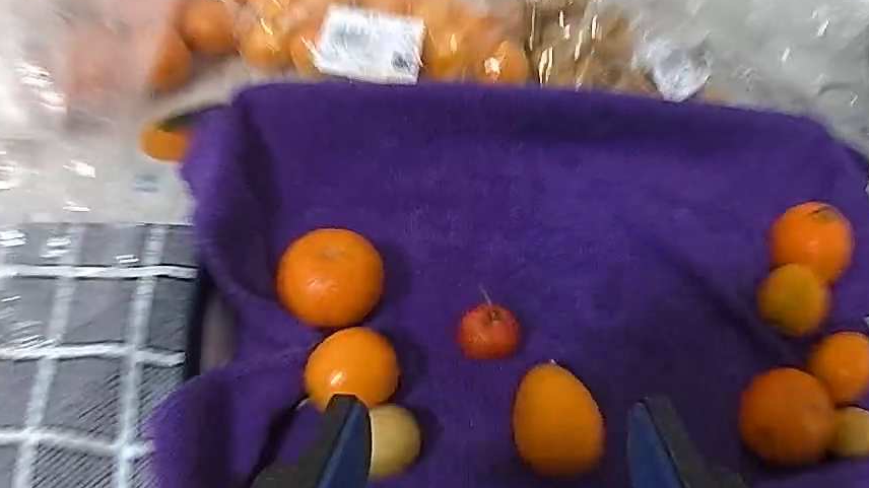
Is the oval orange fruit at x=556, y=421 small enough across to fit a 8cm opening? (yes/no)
Yes

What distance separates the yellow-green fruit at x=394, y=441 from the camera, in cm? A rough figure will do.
Roughly 20cm

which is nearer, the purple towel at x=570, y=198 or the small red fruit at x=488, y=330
The small red fruit

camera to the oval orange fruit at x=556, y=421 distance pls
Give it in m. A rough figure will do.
Roughly 0.21m

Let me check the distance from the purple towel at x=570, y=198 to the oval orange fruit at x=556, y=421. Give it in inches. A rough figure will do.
Roughly 5in

